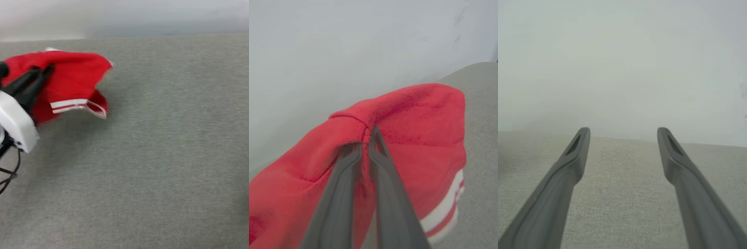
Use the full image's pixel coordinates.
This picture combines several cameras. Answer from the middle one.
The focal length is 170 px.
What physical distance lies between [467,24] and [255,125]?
2.715 feet

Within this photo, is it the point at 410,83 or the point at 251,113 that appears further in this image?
the point at 410,83

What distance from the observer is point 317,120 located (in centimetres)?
54.5

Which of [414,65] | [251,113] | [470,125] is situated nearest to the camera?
[470,125]

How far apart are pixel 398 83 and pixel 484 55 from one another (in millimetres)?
545

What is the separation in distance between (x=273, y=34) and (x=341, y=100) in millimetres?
252

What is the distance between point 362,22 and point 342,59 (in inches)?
4.37

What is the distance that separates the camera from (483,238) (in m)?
0.22

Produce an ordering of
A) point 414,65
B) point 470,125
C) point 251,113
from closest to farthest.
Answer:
point 470,125 < point 251,113 < point 414,65

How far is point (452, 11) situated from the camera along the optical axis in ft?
1.91

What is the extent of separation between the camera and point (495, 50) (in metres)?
0.86

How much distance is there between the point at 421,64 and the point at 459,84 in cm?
19.4

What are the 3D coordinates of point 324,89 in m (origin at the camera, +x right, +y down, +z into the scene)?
(-0.147, -0.103, 0.497)

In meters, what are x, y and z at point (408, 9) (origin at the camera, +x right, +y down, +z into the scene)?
(0.104, -0.346, 0.492)

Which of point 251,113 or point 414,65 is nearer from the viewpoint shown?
point 251,113

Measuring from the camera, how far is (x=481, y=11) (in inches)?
25.60

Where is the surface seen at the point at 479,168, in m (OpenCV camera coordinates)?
(0.180, 0.075, 0.288)

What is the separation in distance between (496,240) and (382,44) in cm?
51.5

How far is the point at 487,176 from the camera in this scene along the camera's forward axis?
0.28m

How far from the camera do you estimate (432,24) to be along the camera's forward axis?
56.6 centimetres

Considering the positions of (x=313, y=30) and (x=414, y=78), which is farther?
(x=414, y=78)

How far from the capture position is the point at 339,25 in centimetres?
42.0

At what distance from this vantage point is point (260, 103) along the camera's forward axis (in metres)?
0.43
